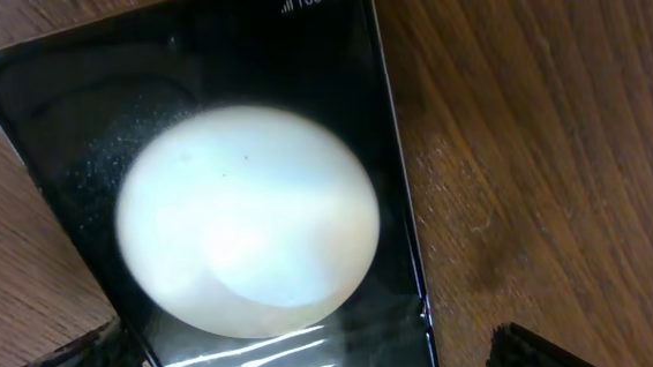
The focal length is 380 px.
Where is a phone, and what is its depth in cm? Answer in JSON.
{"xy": [87, 88], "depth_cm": 7.2}
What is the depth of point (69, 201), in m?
0.079
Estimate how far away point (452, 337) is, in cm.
11.0
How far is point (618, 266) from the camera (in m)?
0.108
